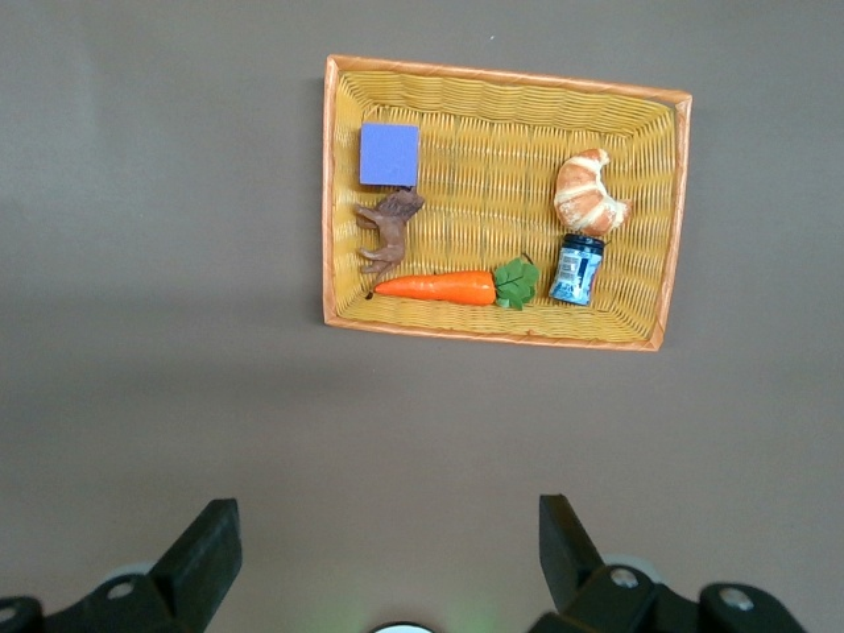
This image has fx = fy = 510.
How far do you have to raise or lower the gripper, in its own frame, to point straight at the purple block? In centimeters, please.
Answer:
19.6 up
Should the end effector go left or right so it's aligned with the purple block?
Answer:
left
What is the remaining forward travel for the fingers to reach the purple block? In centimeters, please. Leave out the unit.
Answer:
39.5
